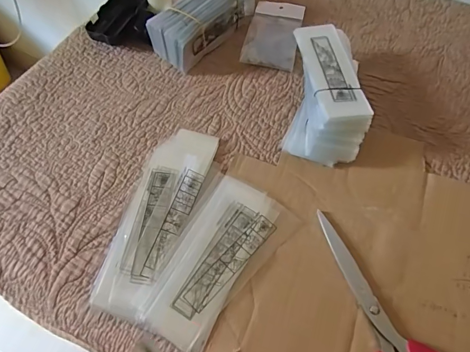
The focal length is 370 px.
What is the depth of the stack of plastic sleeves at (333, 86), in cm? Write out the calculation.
Opposite edges: (334, 25), (321, 164)
Physical span ≈ 16.1 cm
Span in pixels = √((334 - 321)² + (164 - 25)²) = 140 px
Depth = focal length × physical span / span in pixels = 370 × 16.1 / 140 = 42.6 cm
